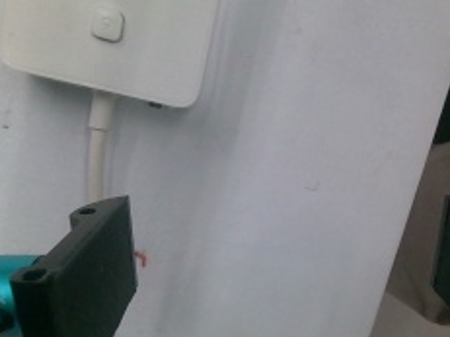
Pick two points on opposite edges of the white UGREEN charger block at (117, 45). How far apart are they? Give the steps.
Real span ≈ 8.5 cm
Edge pixels: (2, 45), (209, 45)
Span in the image = 209 - 2 = 207 px
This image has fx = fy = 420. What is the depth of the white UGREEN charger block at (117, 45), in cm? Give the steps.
Distance = focal length · real span / span in the image = 420 · 8.5 / 207 = 17.2 cm
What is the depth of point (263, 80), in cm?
21.9
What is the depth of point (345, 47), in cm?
22.0
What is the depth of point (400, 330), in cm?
107.5
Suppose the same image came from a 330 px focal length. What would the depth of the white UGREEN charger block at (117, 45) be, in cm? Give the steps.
Distance = focal length · real span / span in the image = 330 · 8.5 / 207 = 13.6 cm
